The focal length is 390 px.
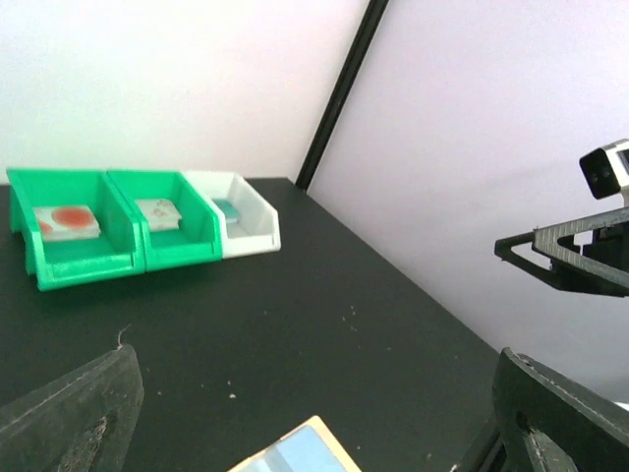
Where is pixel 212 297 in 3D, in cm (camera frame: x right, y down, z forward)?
(-14.9, 8.5, 55.9)

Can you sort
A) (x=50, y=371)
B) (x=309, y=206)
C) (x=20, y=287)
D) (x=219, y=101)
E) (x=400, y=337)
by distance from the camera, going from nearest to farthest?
(x=50, y=371), (x=20, y=287), (x=400, y=337), (x=219, y=101), (x=309, y=206)

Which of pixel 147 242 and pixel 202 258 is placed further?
pixel 202 258

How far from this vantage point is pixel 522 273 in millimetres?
750

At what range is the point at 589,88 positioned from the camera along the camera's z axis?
25.15 inches

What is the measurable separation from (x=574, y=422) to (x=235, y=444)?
399 millimetres

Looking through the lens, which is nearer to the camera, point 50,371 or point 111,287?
point 50,371

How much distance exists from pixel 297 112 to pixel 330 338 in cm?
57.3

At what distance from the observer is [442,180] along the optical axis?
2.725 feet

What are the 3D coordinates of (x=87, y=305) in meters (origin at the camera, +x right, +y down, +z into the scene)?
(-0.278, 0.081, 0.467)

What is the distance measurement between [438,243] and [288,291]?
0.392 meters

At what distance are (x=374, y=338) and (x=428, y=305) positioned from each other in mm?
198

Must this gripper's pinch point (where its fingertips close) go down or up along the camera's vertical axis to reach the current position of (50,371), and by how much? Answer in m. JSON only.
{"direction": "down", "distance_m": 0.101}

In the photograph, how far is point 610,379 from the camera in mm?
680

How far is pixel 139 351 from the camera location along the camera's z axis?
442 mm

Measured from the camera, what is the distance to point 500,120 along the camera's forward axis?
0.738 m

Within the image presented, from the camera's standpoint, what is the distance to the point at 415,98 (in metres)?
0.847

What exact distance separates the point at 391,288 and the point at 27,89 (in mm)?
679

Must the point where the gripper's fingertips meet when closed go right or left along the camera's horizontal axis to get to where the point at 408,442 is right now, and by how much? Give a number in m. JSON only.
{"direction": "right", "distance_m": 0.117}

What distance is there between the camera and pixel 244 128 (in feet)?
2.772

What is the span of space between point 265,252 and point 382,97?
1.554 feet

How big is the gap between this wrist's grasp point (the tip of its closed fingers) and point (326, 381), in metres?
0.447

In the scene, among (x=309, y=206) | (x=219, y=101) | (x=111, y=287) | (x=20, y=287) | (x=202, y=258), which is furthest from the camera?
(x=309, y=206)

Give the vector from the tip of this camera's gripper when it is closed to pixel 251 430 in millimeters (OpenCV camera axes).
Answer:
(-71, 175, 322)

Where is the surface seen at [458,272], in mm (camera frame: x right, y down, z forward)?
(310, 73, 832)

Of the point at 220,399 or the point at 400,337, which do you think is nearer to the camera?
the point at 220,399

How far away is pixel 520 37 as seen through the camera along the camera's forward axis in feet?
2.277
